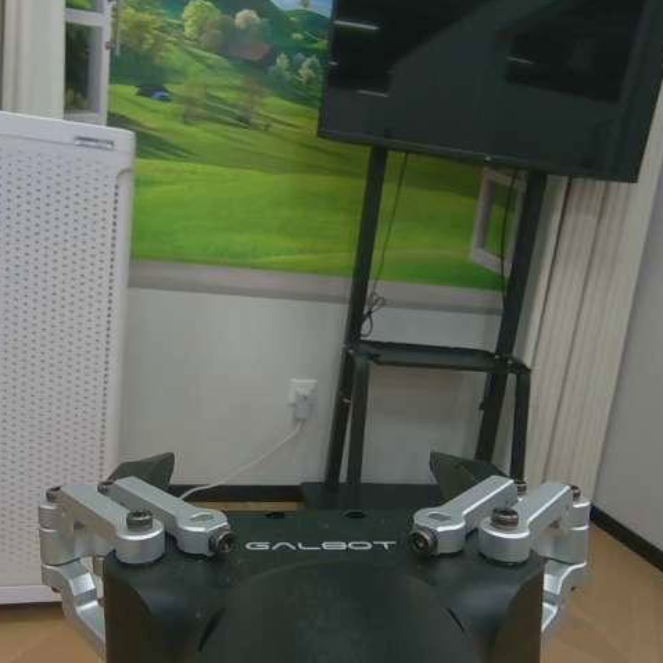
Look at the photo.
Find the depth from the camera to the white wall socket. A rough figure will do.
About 1.79 meters.
